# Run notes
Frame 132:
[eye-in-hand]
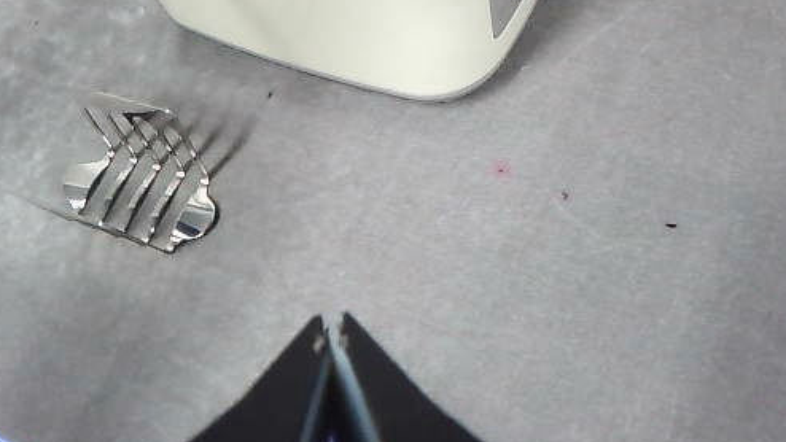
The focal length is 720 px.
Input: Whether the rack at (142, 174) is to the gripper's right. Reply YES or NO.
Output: NO
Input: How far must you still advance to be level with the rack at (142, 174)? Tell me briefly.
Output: Roughly 33.3 centimeters.
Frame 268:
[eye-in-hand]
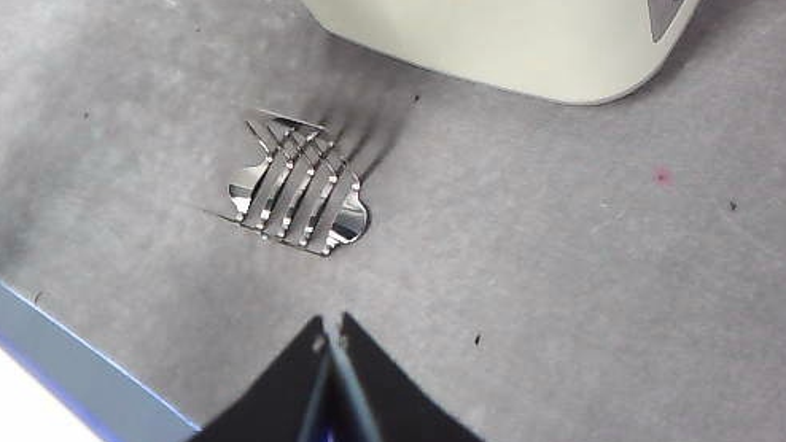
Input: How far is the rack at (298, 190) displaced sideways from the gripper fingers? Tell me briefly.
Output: Roughly 2.4 centimeters to the left for the rack at (298, 190).
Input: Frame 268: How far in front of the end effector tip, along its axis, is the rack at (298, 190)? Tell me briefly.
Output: Approximately 35.3 centimeters.
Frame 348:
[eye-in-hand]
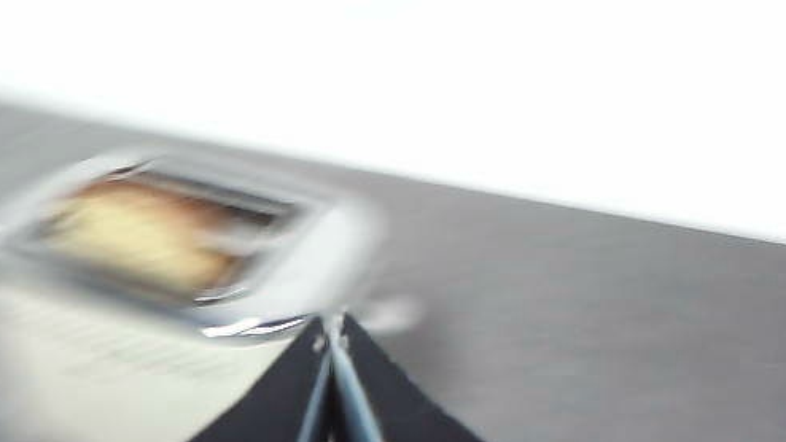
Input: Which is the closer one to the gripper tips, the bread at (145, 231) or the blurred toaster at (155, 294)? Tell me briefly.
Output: the blurred toaster
